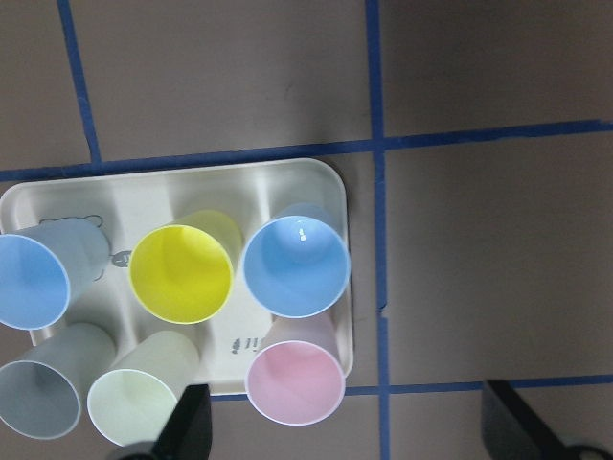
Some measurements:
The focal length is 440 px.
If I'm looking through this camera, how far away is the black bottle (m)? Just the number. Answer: not in the image
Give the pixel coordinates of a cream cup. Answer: column 145, row 397
